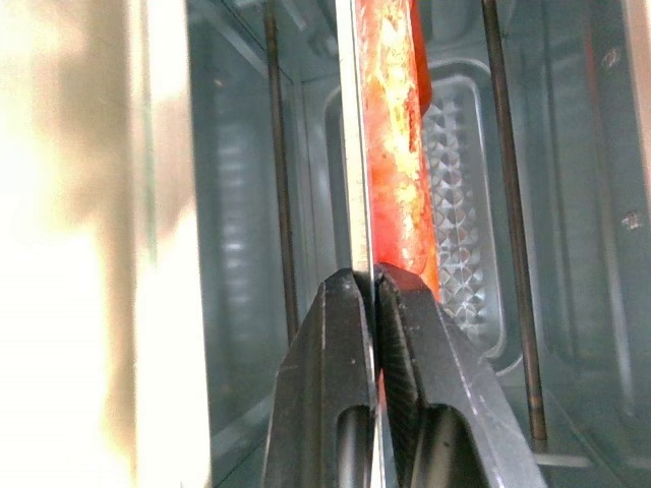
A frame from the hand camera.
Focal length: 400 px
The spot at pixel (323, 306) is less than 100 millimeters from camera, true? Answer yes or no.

yes

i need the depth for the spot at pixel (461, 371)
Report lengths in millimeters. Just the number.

63

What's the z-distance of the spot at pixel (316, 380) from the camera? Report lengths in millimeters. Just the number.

62

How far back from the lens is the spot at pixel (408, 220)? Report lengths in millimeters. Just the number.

103

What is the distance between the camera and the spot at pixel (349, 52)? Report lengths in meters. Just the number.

0.096

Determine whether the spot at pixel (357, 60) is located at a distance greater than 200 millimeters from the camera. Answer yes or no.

no

